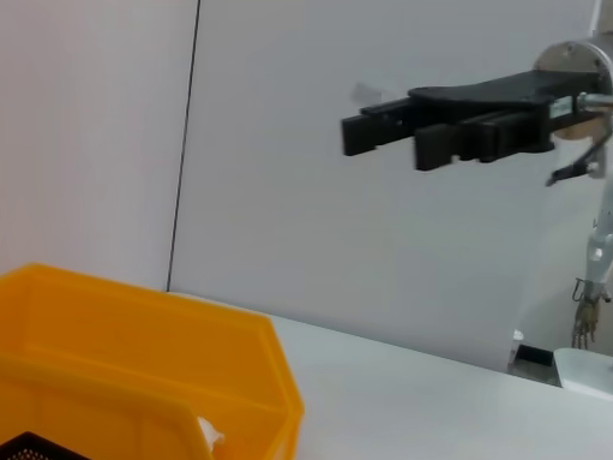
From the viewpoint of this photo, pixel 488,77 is 73.1 centimetres away.
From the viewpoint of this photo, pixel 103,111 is 65.7 centimetres away.
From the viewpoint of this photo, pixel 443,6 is 72.8 centimetres away.
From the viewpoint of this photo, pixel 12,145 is 54.9 centimetres away.
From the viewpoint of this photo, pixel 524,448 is 61.9 centimetres away.
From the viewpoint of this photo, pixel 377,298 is 80.1 centimetres away.
